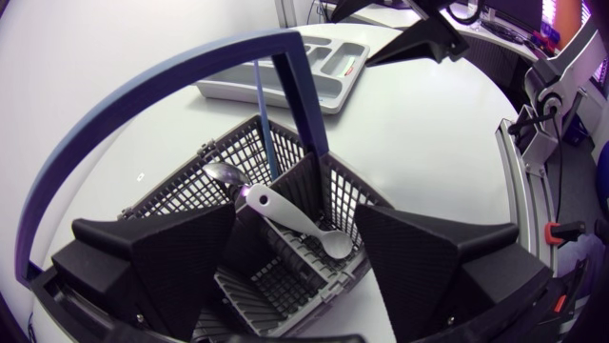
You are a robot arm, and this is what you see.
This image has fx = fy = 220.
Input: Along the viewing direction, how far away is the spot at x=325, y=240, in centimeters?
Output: roughly 17.2 cm
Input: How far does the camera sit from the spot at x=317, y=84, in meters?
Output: roughly 0.395 m
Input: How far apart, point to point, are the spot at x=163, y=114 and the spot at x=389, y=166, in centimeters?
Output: roughly 52.9 cm
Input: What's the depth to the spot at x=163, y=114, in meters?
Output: roughly 0.479 m
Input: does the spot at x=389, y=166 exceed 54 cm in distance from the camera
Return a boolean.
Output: false
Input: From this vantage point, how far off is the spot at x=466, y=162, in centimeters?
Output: roughly 24.9 cm
